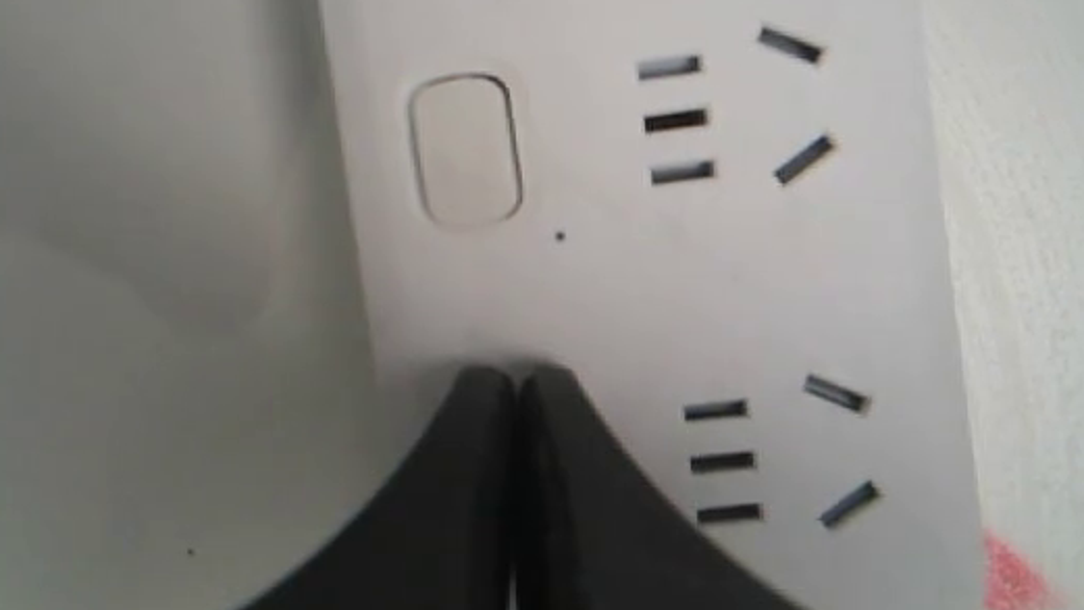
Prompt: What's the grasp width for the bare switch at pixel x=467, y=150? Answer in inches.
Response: ~0.5 in

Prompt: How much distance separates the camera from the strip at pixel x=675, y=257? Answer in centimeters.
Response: ~12.2 cm

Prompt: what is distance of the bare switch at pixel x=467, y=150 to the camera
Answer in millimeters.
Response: ~121 mm

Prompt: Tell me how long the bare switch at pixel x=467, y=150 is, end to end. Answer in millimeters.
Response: ~18 mm

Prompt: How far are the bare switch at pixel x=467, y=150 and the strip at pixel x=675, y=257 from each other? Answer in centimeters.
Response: ~2.8 cm

